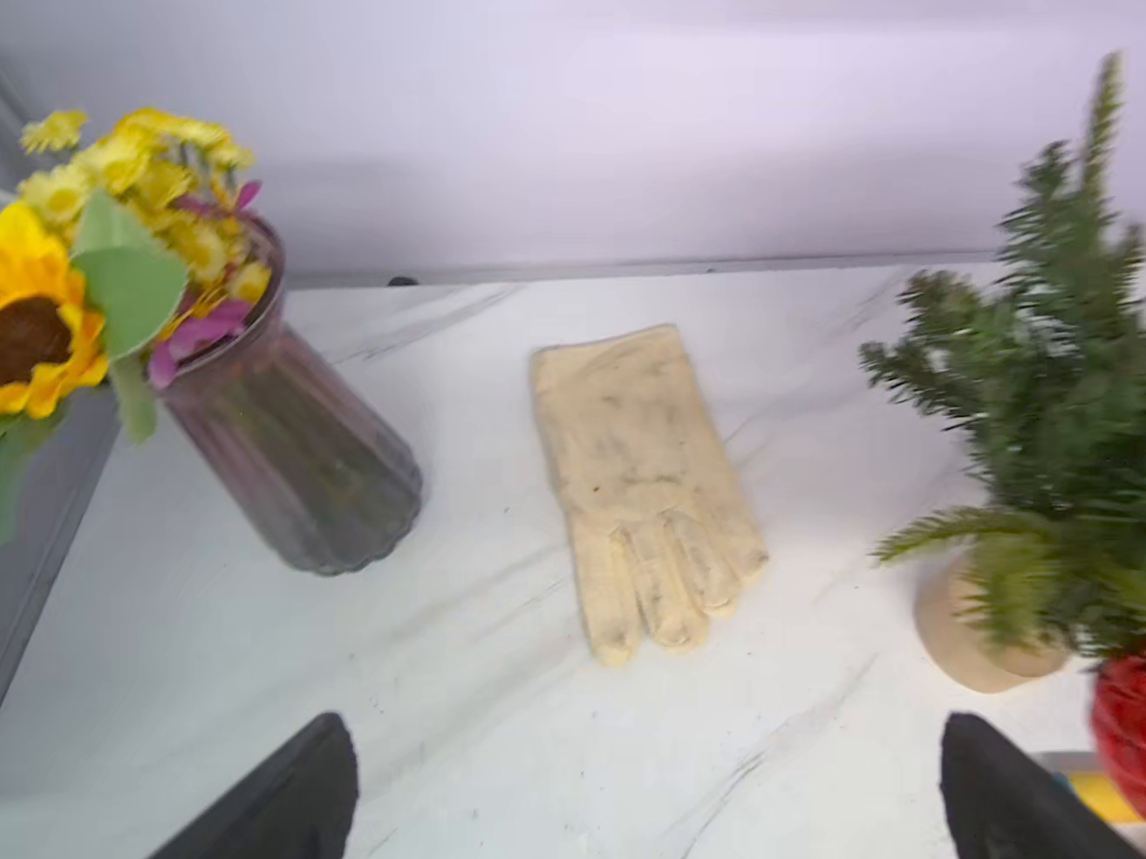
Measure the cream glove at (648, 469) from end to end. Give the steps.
Real span ≈ 24.6 cm
Opposite edges: (619, 337), (689, 649)
Span in pixels = √((689 − 619)² + (649 − 337)²) = 320 px
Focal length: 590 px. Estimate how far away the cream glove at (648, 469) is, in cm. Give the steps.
Depth = focal length × real span / span in pixels = 590 × 24.6 / 320 = 45.4 cm
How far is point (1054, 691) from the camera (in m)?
0.384
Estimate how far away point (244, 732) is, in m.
0.350
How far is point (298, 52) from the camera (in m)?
0.412
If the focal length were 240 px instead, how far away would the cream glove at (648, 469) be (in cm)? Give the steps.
Depth = focal length × real span / span in pixels = 240 × 24.6 / 320 = 18.4 cm
